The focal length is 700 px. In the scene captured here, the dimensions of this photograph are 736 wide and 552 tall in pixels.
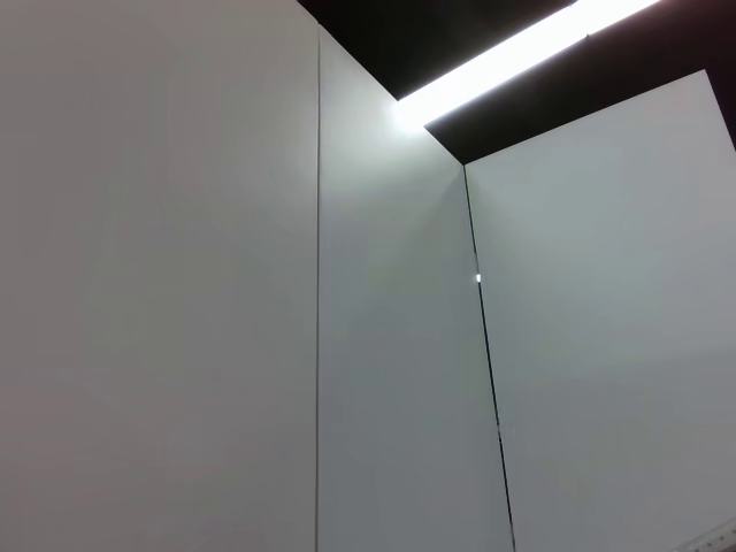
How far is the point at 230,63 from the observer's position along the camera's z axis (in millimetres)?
676

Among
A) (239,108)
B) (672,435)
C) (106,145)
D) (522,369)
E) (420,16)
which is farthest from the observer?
(420,16)

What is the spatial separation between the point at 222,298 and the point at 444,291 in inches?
18.53

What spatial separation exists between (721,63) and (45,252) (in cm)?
251.5

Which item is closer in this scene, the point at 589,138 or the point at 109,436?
the point at 109,436

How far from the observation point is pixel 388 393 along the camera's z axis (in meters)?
0.763

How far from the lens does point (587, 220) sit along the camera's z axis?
1.040 meters

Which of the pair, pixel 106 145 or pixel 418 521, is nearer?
pixel 106 145

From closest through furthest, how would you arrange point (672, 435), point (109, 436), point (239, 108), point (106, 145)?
point (109, 436) < point (106, 145) < point (239, 108) < point (672, 435)

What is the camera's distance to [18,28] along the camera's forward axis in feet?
1.562

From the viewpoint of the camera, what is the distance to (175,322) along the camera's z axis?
52.1 centimetres

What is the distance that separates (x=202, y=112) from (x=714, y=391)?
2.172 feet

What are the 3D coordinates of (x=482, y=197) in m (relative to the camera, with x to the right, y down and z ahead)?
(0.207, -0.139, 1.189)

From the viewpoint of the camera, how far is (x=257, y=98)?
0.702 m

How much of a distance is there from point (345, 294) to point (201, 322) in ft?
0.745

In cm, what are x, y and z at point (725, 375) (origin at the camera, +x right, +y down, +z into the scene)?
(43.2, 11.4, 83.8)

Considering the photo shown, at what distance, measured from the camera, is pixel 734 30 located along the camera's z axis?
2.283 meters

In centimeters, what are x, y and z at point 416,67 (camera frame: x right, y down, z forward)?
(20.3, -76.2, 252.6)

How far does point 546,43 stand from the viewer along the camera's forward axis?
1.458m

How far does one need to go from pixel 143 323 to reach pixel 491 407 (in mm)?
634

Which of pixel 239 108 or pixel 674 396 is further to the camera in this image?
pixel 674 396

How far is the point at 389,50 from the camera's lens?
2498 millimetres

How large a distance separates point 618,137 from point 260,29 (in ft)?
1.932
